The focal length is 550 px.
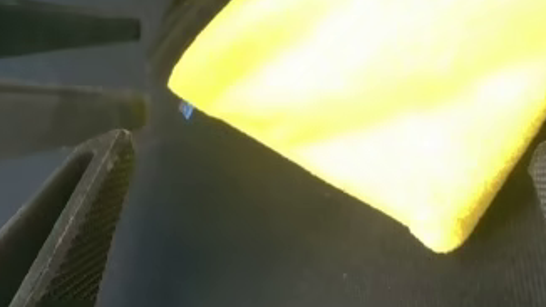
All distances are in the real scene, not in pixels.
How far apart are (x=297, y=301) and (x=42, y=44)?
0.165 metres

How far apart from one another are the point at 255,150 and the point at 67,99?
0.390ft

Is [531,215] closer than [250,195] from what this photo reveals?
Yes

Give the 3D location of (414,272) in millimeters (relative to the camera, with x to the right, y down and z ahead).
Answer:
(55, 46, 208)

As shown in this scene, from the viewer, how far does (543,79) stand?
5.99 inches

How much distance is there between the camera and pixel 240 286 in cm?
27.6

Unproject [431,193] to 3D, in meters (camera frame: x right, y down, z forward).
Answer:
(0.051, 0.013, 0.173)

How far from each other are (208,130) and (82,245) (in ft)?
0.635

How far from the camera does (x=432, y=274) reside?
20.2 cm

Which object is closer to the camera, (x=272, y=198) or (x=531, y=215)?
(x=531, y=215)

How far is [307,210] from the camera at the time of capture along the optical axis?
0.801 feet

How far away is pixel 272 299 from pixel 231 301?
0.097ft

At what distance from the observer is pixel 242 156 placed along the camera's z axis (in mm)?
273

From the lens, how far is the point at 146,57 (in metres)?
0.326

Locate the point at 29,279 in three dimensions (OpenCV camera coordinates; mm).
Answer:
(-38, 20, 86)

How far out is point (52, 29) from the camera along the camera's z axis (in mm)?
250

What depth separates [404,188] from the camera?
0.588 ft

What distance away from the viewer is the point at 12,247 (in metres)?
0.091

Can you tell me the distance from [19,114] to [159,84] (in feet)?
0.533

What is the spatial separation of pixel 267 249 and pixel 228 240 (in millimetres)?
28
